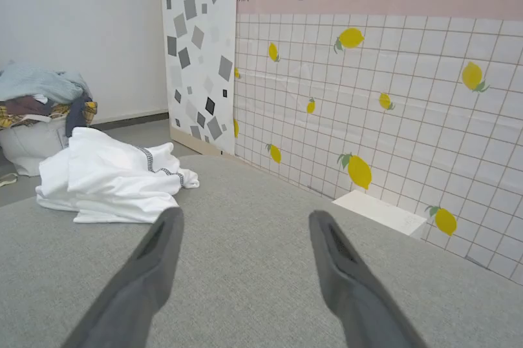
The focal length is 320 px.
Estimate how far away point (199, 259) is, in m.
0.33
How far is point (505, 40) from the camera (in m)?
0.62
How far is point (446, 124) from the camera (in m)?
0.74
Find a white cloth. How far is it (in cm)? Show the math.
Position in the image: (110, 180)
Endpoints: (39, 167), (176, 192)
Size in the image = sqrt((176 - 39)^2 + (192 - 167)^2) = 139 px
True size: about 17.5 cm
Depth = focal length * true size / size in the image = 320 * 17.5 / 139 = 40.3 cm
